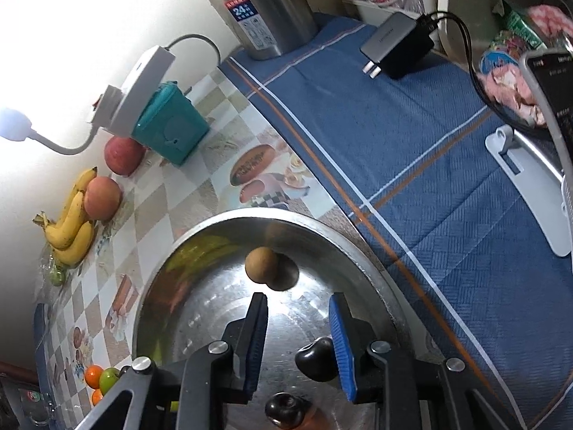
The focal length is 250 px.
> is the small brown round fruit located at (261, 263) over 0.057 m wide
No.
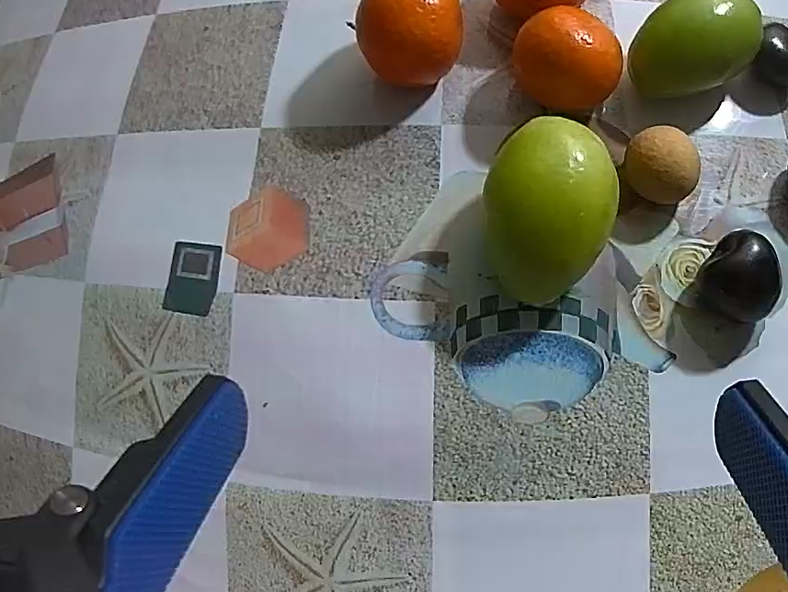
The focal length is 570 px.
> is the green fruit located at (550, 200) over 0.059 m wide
No.
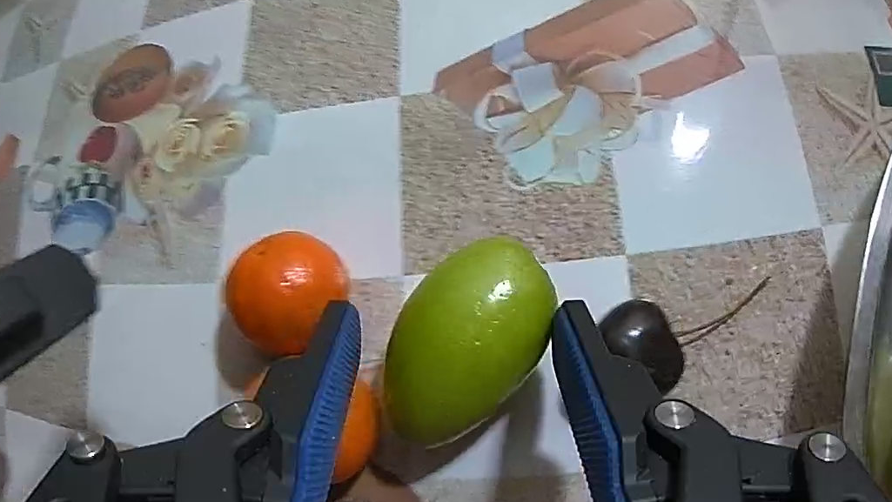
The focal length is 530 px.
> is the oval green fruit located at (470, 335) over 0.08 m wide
No.
